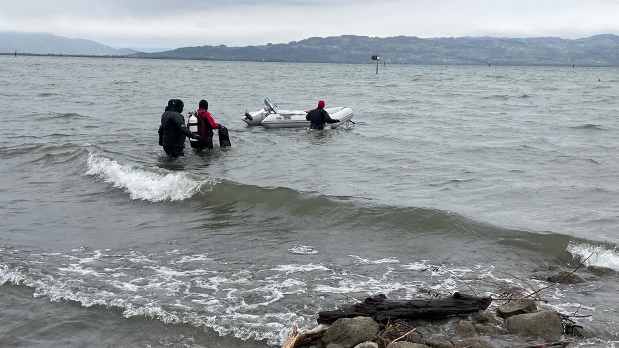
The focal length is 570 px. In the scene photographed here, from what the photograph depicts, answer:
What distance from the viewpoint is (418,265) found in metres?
6.34

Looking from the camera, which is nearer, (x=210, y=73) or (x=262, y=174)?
(x=262, y=174)

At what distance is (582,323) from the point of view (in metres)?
4.76

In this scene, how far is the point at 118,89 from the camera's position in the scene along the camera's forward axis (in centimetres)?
3272

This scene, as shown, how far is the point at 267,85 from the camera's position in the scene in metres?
41.6

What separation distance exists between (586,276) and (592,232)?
1.66 metres

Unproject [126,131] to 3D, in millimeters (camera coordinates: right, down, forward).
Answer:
(-5302, -1215, 16453)

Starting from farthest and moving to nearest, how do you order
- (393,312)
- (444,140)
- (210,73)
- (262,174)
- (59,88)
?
(210,73) > (59,88) > (444,140) > (262,174) > (393,312)

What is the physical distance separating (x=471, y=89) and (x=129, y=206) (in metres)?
33.2

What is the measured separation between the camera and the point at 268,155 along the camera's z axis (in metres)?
13.4

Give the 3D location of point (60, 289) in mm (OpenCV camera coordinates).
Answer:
(-2425, 1124, 5535)

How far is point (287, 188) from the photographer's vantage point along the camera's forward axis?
949 centimetres

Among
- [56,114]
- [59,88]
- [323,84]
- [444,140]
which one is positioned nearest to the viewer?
[444,140]

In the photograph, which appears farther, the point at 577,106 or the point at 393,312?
the point at 577,106

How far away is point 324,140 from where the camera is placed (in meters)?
15.9

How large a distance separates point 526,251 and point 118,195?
6475mm

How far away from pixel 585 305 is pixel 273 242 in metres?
3.61

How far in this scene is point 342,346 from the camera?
4160mm

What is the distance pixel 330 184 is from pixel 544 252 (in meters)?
4.23

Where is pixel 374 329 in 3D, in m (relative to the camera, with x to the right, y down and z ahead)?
(0.50, 1.18, 4.31)

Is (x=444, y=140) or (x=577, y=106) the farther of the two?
(x=577, y=106)

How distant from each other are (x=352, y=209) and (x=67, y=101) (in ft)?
65.0

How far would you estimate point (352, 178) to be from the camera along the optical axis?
10844 mm
